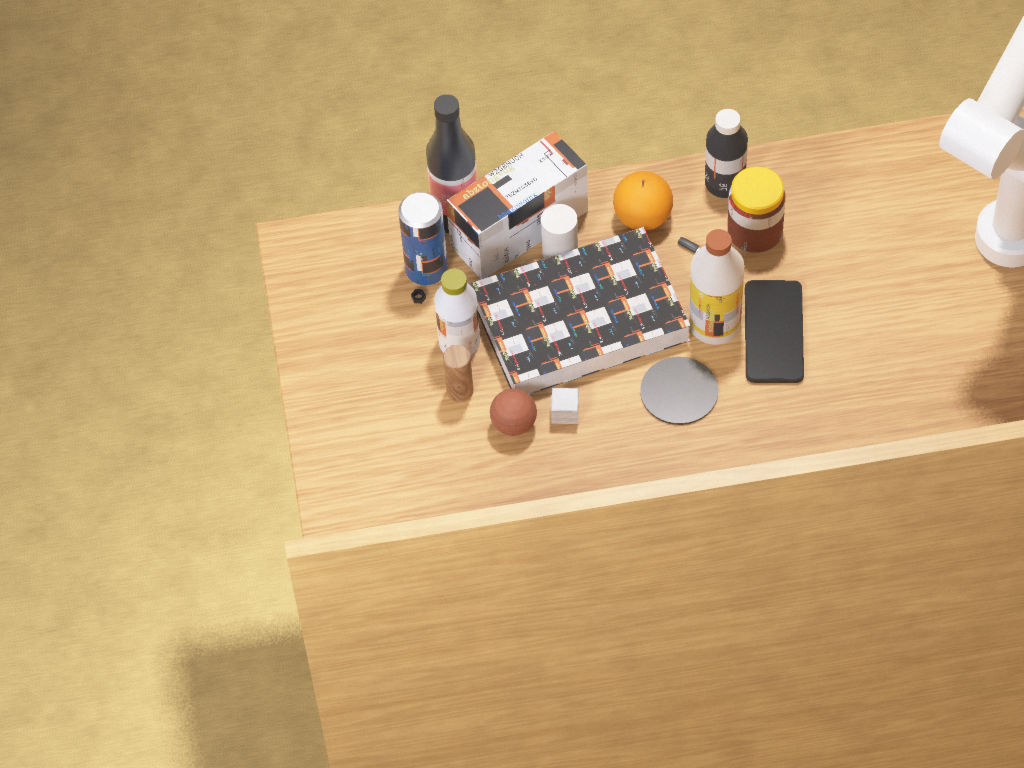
Of the cylinder seen at [458, 373] and pixel [984, 55], the more distant from the viewpoint is pixel [984, 55].
Relative to the camera, pixel [437, 281] sits at a depth of 3.71 m.
The distance between the lens and the ball seen at [513, 412] is 3.55 m.
